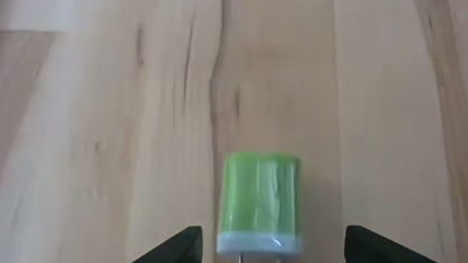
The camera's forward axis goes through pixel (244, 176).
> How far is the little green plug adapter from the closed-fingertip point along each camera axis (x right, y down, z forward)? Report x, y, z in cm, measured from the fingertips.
(-0.4, -1.0, 0.4)
